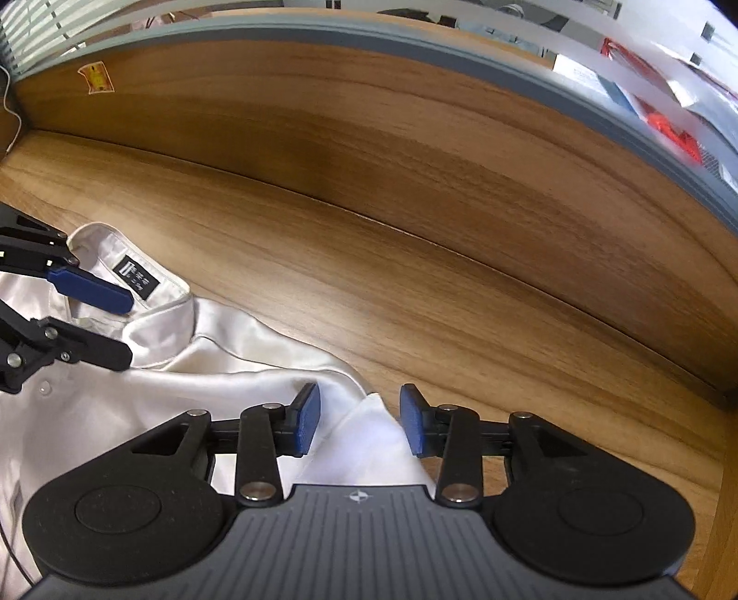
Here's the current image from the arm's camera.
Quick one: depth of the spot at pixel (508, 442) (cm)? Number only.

7.6

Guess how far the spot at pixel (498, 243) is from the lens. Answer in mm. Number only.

181

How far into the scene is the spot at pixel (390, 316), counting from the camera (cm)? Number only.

18.7

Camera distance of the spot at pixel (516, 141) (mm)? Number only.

125

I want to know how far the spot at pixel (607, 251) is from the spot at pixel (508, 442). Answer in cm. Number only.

13.5

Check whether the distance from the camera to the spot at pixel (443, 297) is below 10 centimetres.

no

